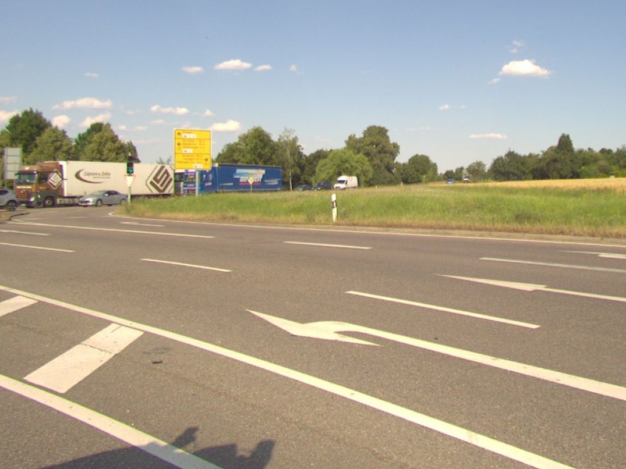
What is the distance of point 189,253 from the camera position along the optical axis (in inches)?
538

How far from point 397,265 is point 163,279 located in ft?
13.1

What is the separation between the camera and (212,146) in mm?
38212

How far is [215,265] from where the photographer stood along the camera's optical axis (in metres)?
11.6

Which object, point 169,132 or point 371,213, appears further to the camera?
point 169,132

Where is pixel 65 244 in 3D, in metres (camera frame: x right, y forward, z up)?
(-6.76, 17.14, -0.24)

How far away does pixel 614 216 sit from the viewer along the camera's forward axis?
14.6 meters

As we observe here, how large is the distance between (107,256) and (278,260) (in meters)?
4.18

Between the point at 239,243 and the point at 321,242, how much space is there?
2.20m

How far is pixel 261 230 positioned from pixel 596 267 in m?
13.4

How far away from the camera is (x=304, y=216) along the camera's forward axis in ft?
70.6

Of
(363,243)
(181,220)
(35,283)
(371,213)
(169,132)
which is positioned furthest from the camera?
(169,132)

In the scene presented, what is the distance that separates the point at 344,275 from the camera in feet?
31.3

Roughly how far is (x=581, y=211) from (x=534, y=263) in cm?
719

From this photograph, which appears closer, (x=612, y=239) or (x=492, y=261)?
(x=492, y=261)

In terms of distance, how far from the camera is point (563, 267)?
9.21 m

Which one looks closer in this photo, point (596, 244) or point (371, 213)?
point (596, 244)

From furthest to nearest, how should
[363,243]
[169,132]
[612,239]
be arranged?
[169,132] > [363,243] > [612,239]

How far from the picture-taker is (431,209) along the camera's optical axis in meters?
20.2

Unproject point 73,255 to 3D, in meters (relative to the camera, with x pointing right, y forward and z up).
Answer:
(-5.44, 14.26, -0.43)

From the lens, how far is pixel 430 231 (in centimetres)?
1614

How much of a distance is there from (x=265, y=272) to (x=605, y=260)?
5970 millimetres

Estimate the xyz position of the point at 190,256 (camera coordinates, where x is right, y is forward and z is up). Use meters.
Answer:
(-2.58, 12.98, -0.43)
